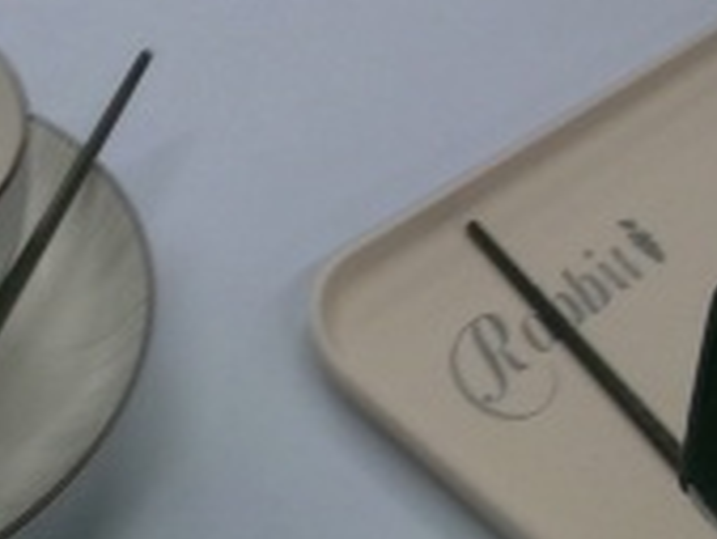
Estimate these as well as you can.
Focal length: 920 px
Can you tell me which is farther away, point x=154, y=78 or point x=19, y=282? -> point x=154, y=78
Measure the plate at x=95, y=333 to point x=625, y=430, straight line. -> 14.3 cm
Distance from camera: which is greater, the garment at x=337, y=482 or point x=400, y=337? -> not in this picture
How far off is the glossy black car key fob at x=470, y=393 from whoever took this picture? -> not in the image
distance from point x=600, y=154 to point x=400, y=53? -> 8.7 cm
